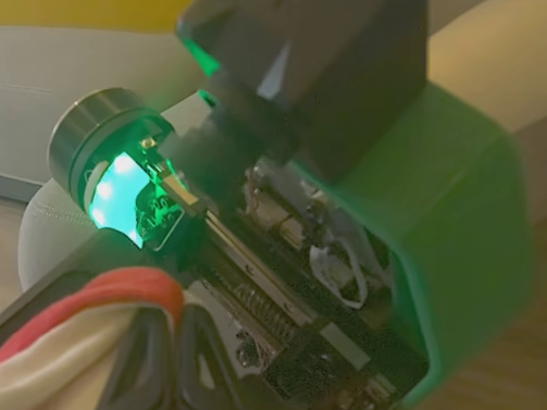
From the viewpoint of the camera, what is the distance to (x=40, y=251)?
67.1 cm

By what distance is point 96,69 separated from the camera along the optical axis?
4.062ft

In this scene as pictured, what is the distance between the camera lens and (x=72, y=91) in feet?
3.64

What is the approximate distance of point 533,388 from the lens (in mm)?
899

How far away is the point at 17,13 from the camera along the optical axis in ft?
5.67

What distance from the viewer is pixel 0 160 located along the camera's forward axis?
1.24 meters

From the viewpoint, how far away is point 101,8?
162.6 centimetres
